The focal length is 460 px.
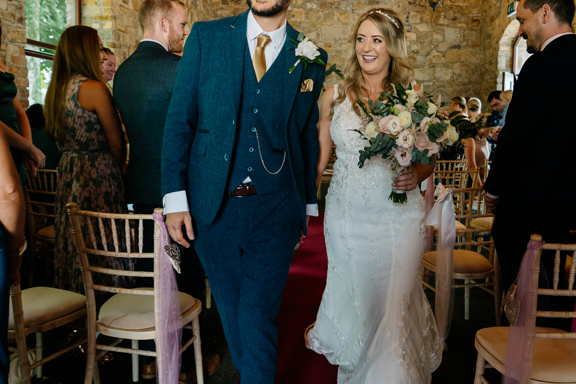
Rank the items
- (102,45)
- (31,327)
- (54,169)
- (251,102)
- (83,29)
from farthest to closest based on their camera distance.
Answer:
(102,45), (54,169), (83,29), (31,327), (251,102)

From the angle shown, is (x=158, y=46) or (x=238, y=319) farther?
(x=158, y=46)

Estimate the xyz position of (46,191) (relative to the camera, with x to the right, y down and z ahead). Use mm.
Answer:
(-1969, -18, 3853)

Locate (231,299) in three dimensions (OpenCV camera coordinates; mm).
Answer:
(-233, 447, 1972)

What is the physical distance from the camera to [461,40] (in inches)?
403

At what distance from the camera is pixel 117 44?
21.4 feet

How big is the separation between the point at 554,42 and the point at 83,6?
6135 millimetres

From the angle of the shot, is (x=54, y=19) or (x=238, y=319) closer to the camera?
(x=238, y=319)

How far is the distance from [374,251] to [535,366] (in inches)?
33.2

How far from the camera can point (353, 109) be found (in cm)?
242

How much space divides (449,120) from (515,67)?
8.32 meters

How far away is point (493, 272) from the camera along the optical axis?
10.7ft

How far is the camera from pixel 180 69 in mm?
1839

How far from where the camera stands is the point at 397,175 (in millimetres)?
2218

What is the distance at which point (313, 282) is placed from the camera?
425 centimetres

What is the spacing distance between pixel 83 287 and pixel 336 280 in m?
1.58

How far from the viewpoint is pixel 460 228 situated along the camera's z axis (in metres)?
3.53

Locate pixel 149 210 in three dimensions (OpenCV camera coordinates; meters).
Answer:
(-0.85, 0.11, 2.87)

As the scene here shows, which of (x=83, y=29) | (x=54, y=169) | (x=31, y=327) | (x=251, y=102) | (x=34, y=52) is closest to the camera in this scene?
(x=251, y=102)

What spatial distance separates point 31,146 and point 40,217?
1.82 m

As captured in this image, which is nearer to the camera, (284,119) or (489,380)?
(284,119)

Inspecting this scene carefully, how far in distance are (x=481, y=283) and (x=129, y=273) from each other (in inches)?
136

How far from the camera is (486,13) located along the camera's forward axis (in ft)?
32.2
